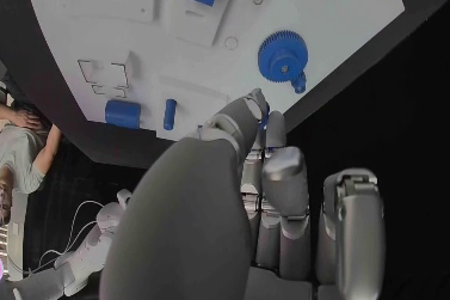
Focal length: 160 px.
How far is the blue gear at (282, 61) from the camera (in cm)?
15.4
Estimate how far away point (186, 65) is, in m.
0.19
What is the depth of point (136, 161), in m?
0.50
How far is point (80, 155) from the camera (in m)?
0.95
